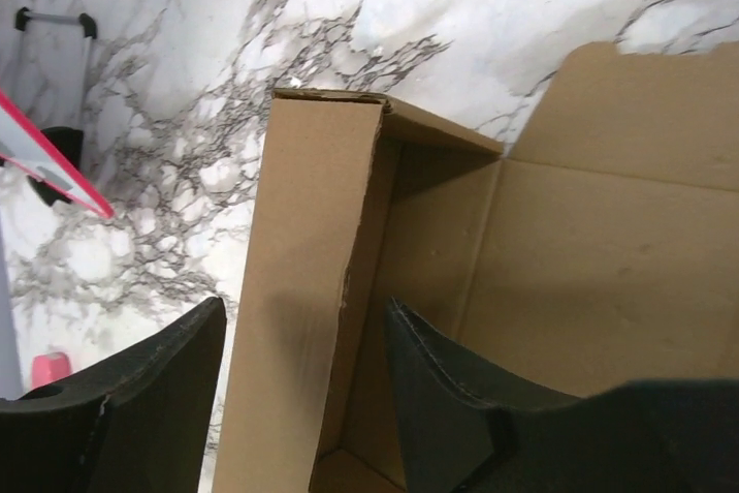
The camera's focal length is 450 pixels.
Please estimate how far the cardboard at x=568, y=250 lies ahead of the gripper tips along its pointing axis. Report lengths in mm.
36

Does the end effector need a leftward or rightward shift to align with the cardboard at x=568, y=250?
right

